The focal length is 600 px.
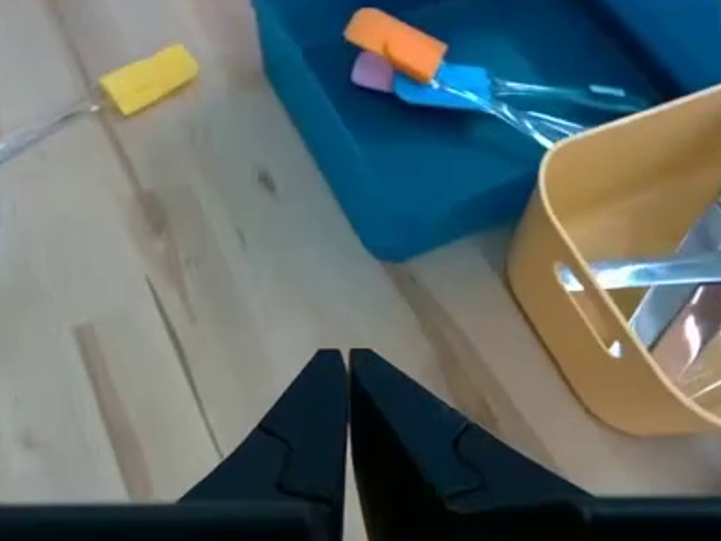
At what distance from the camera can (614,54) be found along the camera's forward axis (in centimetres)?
43.5

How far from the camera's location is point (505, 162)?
1.245 ft

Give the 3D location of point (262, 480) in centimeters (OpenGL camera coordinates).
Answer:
(-1.0, -2.2, -6.1)

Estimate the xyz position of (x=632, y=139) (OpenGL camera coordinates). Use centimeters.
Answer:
(13.5, 6.5, -31.5)

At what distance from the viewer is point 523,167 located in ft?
1.245

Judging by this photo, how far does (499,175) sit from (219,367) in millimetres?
202

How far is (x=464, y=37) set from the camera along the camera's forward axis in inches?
16.74

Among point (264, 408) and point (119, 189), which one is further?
point (119, 189)

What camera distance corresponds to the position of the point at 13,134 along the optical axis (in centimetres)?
33.7

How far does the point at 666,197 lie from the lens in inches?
14.91

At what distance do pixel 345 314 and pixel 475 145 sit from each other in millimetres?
142

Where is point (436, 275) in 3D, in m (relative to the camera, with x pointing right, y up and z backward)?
(0.041, -0.003, -0.338)

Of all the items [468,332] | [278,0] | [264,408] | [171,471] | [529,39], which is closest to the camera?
[171,471]

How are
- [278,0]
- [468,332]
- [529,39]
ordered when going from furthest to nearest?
[529,39] → [278,0] → [468,332]

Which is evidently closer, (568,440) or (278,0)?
(568,440)

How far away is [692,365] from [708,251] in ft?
0.200

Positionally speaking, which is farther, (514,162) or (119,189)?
(514,162)

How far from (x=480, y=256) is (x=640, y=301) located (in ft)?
0.286

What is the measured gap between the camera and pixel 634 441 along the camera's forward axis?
0.312 m

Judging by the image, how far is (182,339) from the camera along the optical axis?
0.977 feet

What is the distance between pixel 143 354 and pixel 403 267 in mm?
145

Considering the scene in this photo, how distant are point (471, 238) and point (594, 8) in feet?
0.711

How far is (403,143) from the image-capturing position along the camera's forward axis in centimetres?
37.6
